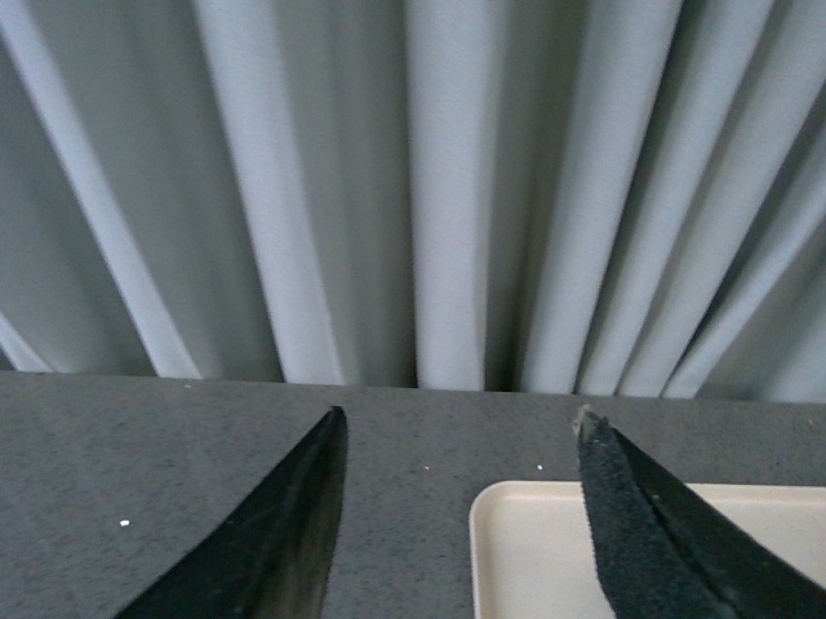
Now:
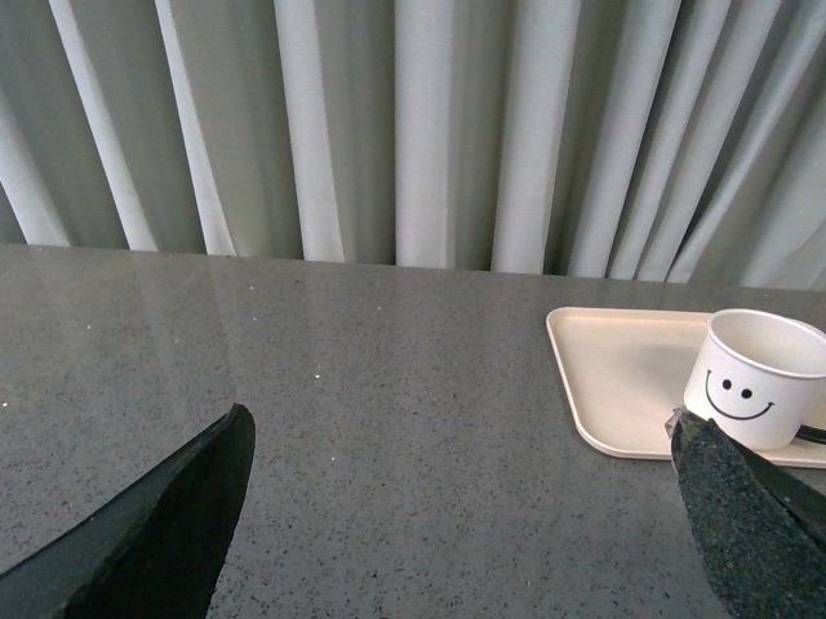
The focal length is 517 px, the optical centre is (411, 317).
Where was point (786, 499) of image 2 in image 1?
on the gripper
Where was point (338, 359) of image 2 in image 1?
out of view
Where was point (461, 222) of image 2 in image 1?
[361, 319]
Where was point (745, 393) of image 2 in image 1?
out of view
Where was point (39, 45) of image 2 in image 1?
out of view
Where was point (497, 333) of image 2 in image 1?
[391, 538]
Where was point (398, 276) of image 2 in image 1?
[269, 404]
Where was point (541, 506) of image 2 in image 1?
out of view
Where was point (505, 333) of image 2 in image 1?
[403, 537]
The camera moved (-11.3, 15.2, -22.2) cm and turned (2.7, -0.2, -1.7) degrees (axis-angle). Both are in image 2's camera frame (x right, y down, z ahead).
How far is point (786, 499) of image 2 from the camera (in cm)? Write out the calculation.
Match in image 1: it moves with the camera, so can't triangulate
Estimated depth ≈ 7.4 cm
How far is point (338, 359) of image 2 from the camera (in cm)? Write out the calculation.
Match in image 1: out of view, so can't triangulate
Estimated depth ≈ 52.4 cm
